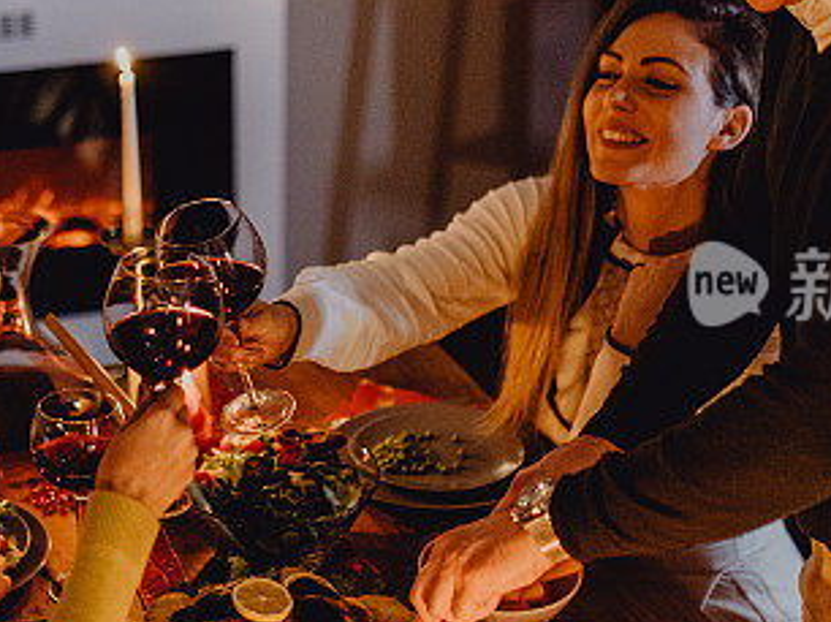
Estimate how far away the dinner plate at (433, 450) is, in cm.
204.3
